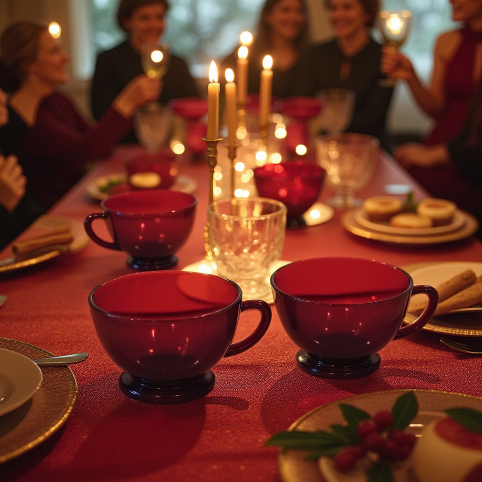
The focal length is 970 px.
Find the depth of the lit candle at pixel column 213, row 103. About 126.9 cm.
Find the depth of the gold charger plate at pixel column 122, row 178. About 187.2 cm.
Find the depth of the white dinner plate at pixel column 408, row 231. About 148.0 cm.
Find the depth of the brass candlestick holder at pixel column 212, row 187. About 136.1 cm.
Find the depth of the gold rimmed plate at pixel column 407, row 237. About 147.1 cm.
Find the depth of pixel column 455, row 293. About 119.9 cm.
